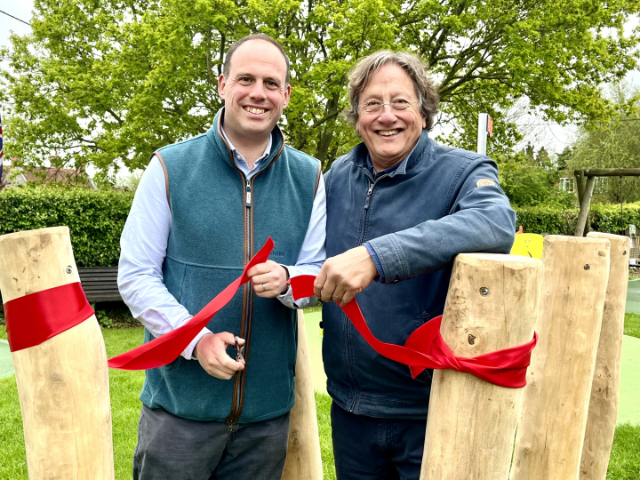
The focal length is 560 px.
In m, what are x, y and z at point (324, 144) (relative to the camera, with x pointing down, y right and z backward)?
(-2.19, 0.11, -12.92)

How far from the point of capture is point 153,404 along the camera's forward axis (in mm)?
2010

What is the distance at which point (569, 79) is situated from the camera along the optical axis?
44.0 feet

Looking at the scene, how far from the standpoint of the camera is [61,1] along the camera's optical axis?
14876mm

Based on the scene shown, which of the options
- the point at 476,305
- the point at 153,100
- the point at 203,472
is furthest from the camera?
the point at 153,100

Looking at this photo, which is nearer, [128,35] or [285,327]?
[285,327]

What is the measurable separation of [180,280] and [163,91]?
10.5 m

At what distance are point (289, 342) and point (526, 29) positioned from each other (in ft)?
41.3

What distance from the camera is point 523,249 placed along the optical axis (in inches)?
167

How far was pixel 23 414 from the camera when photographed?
63.5 inches

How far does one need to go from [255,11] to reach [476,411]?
1040 cm

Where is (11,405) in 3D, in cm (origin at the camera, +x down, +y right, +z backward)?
(153, -285, -510)

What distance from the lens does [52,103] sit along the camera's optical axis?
549 inches

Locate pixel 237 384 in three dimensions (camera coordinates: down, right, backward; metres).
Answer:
(0.52, -0.30, -2.01)

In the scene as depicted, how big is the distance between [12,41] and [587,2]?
48.6ft

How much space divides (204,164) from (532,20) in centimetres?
1274

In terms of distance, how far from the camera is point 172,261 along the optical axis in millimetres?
2020

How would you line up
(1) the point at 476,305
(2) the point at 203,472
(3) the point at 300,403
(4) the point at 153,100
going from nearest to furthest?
(1) the point at 476,305, (2) the point at 203,472, (3) the point at 300,403, (4) the point at 153,100

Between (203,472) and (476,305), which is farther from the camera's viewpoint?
(203,472)

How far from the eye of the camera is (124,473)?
3.97 meters

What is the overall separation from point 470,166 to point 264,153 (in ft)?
2.48

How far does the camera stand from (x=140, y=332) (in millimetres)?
9002

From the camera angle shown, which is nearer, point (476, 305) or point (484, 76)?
point (476, 305)
